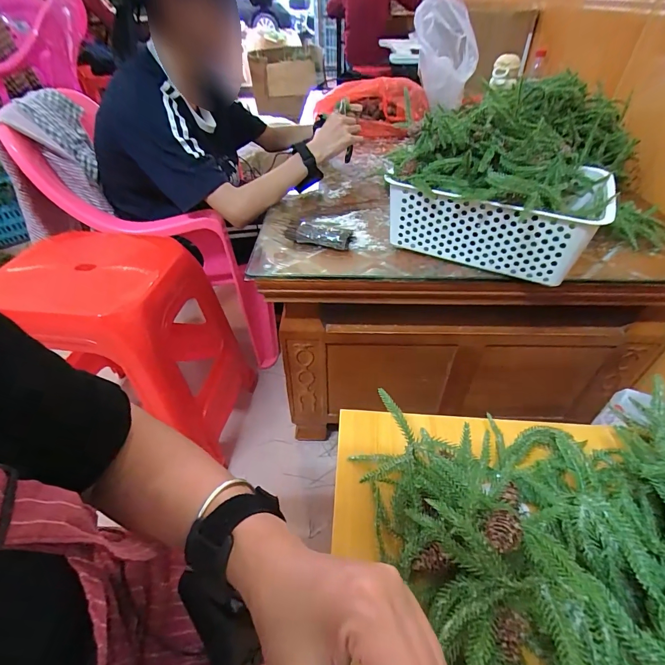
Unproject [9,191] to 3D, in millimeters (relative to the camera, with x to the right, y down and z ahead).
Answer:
(-1422, -621, 1621)

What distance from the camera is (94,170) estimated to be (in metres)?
0.89

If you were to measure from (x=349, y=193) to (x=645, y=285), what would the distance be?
0.56m

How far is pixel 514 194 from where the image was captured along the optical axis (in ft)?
1.57

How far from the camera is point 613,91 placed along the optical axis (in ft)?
3.04

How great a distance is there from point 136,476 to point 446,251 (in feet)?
1.69

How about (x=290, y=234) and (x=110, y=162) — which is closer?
(x=290, y=234)

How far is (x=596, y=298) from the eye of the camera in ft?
1.98

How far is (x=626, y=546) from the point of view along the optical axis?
0.27m

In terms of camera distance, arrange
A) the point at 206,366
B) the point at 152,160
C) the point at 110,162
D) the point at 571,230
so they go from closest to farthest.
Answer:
the point at 571,230
the point at 152,160
the point at 110,162
the point at 206,366

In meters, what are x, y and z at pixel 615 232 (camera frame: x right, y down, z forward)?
(0.501, -0.176, 0.653)

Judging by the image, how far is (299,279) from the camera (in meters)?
0.58

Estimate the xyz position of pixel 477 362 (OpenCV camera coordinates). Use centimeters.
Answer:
(29.7, 6.2, 75.6)

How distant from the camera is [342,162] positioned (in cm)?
99.0

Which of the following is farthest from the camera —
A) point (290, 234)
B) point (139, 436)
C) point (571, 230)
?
point (290, 234)

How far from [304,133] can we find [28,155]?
634 millimetres

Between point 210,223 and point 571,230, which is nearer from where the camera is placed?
point 571,230

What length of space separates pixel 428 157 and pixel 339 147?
0.27 m

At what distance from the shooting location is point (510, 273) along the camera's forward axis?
1.843 ft

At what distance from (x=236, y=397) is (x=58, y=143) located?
0.74 meters

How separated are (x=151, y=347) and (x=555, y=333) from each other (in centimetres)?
75.9

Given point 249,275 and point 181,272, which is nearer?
point 249,275

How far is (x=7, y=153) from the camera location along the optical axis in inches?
28.60
